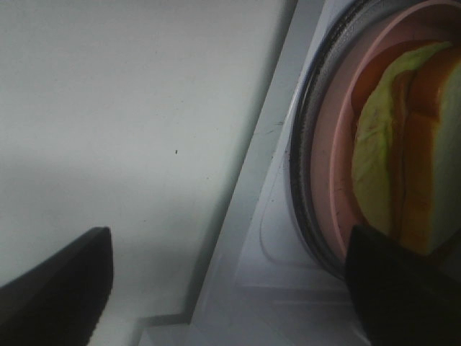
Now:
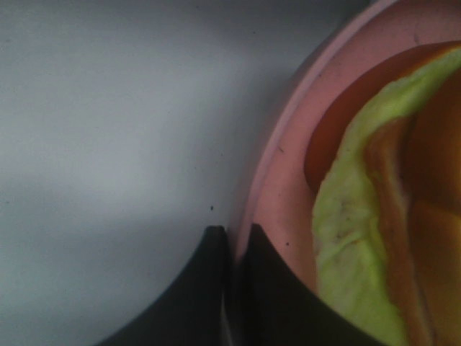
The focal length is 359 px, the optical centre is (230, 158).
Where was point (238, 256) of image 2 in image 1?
on the gripper
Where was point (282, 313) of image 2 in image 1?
on the gripper
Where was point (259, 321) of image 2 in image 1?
on the gripper
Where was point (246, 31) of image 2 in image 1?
out of view
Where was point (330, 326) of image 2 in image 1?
on the gripper
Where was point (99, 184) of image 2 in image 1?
[58, 142]
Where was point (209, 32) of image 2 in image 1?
out of view
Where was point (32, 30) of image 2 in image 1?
out of view
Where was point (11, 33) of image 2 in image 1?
out of view
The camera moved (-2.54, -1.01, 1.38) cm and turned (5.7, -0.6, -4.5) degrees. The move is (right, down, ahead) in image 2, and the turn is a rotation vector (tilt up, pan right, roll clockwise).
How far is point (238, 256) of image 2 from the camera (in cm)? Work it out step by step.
Match in image 1: it moves with the camera, so can't triangulate
Depth by eye: about 9.9 cm
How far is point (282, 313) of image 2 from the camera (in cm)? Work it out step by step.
Match in image 1: it moves with the camera, so can't triangulate
Depth by eye: about 6.9 cm
